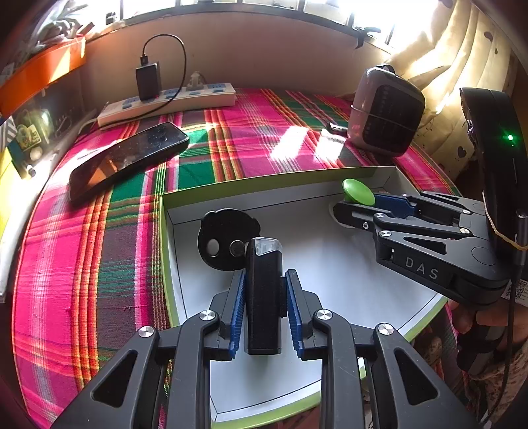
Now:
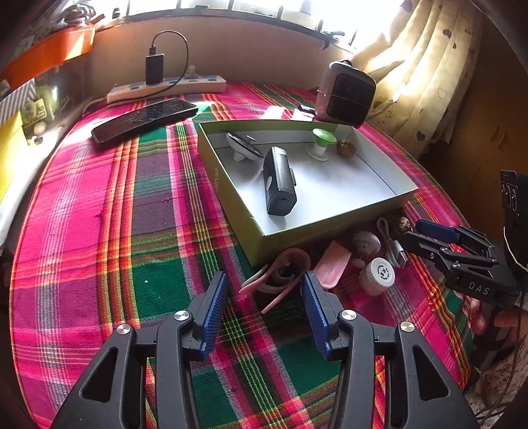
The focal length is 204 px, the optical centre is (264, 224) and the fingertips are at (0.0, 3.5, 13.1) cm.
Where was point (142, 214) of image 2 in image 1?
[105, 323]
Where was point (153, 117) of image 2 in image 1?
[132, 158]
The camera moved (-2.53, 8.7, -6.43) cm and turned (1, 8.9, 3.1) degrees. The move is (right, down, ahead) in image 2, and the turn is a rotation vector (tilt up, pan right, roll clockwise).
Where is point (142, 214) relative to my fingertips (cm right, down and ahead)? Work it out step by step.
Same point in image 1: (105, 323)
Lens distortion: too large to triangulate
Estimated depth ≈ 14.4 cm
Right of the camera ≈ -9.8 cm
Down from the camera ≈ -0.8 cm
From the fingertips = (right, down, depth) − fingertips = (-9.8, -0.8, 14.4) − (0.0, 3.5, 13.1) = (-9.8, -4.3, 1.3) cm
Between the fingers? no
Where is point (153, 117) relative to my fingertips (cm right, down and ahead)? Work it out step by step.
Same point in image 1: (132, 158)
Lens distortion: significant, but it mostly cancels in the depth
With the camera's turn undone = (132, 158) rotated by (-1, -8.9, -3.1) degrees = (79, 163)
Parallax in x = 79 − 153 = -74 px
Pixels from centre = 79 − 264 = -185 px
Depth = (focal length × move right − pixels from centre × move ahead) / parallax = (204 × (-2.53) − (-185) × (-6.43)) / (-74) = (-516.12 − 1189.55) / (-74) = -1705.67 / (-74) = 23.0 cm
Right of the camera ≈ -15.7 cm
Down from the camera ≈ -15.2 cm
From the fingertips = (right, down, depth) − fingertips = (-15.7, -15.2, 23.0) − (0.0, 3.5, 13.1) = (-15.7, -18.7, 9.9) cm
Between the fingers? no
